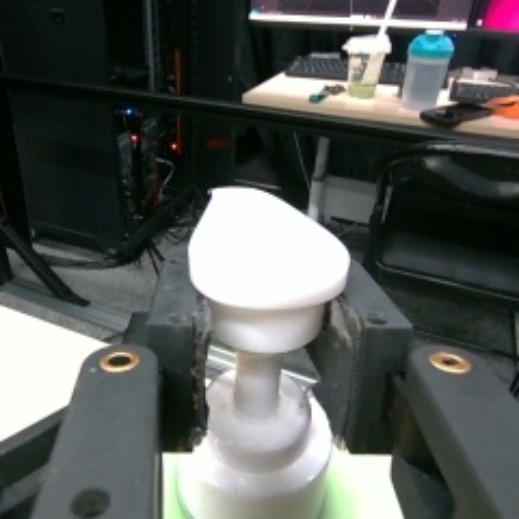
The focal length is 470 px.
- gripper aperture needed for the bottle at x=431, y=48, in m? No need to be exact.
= 0.07
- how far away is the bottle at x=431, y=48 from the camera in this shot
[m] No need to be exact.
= 0.96
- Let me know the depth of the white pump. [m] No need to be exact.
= 0.08
